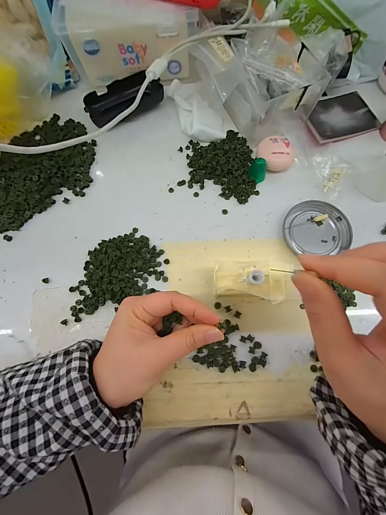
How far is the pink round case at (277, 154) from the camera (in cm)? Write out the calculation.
Opposite edges: (256, 154), (294, 154)
Real size ≈ 5.1 cm
Apparent size = 294 - 256 = 38 px
Focal length ≈ 220 px
Depth = focal length * real size / apparent size = 220 * 5.1 / 38 = 29.5 cm
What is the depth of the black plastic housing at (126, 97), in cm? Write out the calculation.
Opposite edges: (86, 112), (162, 84)
Real size ≈ 11.8 cm
Apparent size = sqrt((162 - 86)^2 + (112 - 84)^2) = 81 px
Depth = focal length * real size / apparent size = 220 * 11.8 / 81 = 32.0 cm
